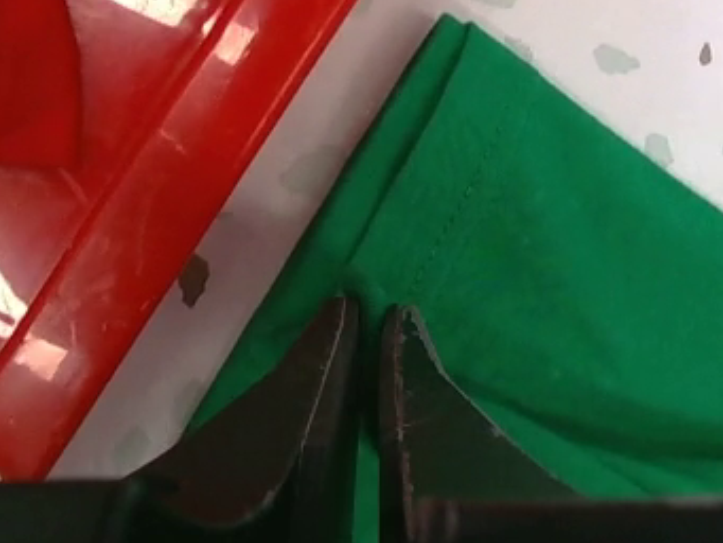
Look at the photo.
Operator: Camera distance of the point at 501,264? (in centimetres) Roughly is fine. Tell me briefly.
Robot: Somewhere near 19 cm.
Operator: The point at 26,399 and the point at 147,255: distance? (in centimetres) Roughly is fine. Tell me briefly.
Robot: It's about 3 cm.
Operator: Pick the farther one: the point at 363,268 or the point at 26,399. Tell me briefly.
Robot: The more distant is the point at 363,268.
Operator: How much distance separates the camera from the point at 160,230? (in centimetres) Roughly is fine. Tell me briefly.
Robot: The camera is 12 cm from the point at 160,230.
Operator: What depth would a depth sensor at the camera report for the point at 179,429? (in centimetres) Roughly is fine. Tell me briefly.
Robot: Its depth is about 19 cm.
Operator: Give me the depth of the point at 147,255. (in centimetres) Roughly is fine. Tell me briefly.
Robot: Maybe 12 cm.
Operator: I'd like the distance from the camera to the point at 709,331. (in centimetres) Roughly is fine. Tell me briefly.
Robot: Roughly 20 cm from the viewpoint.
